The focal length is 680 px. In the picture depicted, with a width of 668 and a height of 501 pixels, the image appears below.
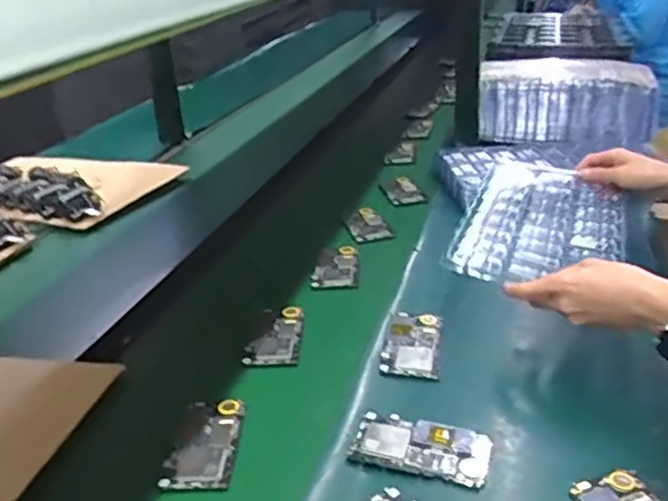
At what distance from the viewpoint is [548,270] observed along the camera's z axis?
0.80 meters

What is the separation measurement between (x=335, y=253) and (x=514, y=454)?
45.9 cm

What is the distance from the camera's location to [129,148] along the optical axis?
1.65 metres

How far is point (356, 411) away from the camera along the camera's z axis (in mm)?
682

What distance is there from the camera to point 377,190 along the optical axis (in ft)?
4.15

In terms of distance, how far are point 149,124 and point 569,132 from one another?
3.077ft

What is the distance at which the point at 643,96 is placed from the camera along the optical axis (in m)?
1.32

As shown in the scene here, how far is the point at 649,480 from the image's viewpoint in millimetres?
596

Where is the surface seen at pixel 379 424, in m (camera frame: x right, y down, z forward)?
(0.045, 0.170, 0.662)

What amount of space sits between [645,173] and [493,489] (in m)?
0.58

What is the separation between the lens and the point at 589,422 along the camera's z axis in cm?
68.3

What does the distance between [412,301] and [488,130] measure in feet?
2.34

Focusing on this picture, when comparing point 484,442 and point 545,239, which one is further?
point 545,239

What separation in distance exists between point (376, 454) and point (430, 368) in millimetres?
144

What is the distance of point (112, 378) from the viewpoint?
772 mm

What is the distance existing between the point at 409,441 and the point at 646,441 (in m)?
0.23

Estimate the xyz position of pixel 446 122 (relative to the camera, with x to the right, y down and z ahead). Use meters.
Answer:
(0.256, -0.289, 1.533)

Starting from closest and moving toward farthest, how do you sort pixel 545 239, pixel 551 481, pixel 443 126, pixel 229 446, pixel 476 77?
pixel 551 481 → pixel 229 446 → pixel 545 239 → pixel 476 77 → pixel 443 126

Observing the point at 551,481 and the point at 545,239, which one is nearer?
the point at 551,481

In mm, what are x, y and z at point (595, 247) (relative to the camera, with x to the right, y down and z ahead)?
(334, -4, 860)

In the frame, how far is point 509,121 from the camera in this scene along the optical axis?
140.0cm

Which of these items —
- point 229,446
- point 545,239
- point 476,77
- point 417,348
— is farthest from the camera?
point 476,77

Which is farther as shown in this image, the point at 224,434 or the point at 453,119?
the point at 453,119
